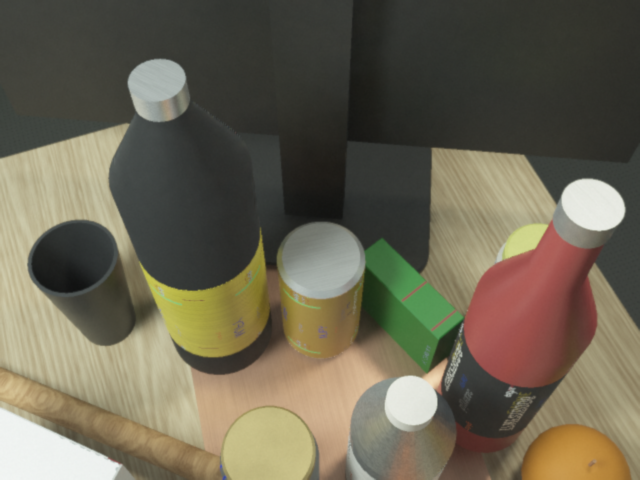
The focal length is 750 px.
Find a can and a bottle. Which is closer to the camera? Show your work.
Can: at (321, 288), depth ≈ 54.4 cm
Bottle: at (529, 322), depth ≈ 43.0 cm
Depths: 43.0 < 54.4
Closer: bottle
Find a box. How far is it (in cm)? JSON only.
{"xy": [408, 307], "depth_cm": 58.9}
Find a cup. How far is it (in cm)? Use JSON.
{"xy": [77, 269], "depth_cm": 62.6}
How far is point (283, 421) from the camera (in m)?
0.499
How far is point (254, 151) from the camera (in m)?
0.750
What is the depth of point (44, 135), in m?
1.557
